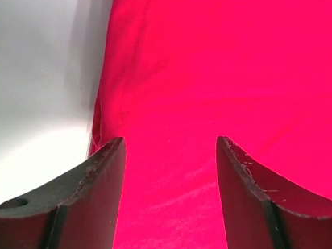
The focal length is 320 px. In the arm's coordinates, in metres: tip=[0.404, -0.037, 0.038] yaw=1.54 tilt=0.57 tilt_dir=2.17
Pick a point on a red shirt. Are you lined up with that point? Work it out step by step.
Red shirt: at (259, 32)
Going straight down, the gripper lands at: (149, 120)
Gap right in the picture: about 0.067 m
Gap up in the picture: about 0.037 m
Picture right, in the arm's axes = (cos(yaw), sin(yaw)) = (cos(1.54), sin(1.54)) = (0.031, 1.000)
Picture up, in the arm's axes = (-sin(yaw), cos(yaw)) = (-1.000, 0.031)
Move = gap right * picture right + gap up * picture up = 0.067 * (0.031, 1.000) + 0.037 * (-1.000, 0.031) = (-0.035, 0.068) m
Target = tip + move = (0.404, -0.037) + (-0.035, 0.068) = (0.369, 0.031) m
Length of the move = sqrt((-0.035)^2 + 0.068^2) = 0.076 m
Lined up (within 0.02 m)? 0.076 >= 0.02, so no
